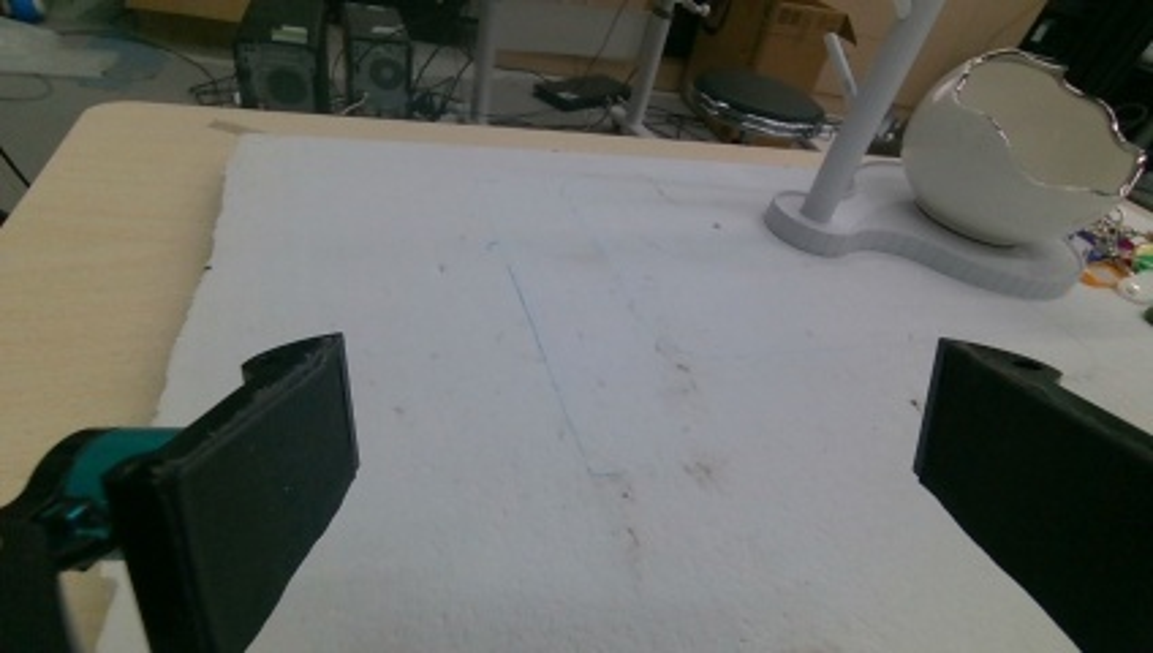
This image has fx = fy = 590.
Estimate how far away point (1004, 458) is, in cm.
7.6
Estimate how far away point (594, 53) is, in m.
1.941
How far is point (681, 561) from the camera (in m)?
0.189
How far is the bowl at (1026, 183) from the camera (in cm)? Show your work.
Real size ≈ 12.5 cm
Opposite edges: (933, 91), (1091, 221)
Size in pixels = √((1091 − 933)² + (221 − 91)²) = 205 px
Distance = focal length × real size ÷ size in pixels = 590 × 12.5 ÷ 205 = 36.0 cm
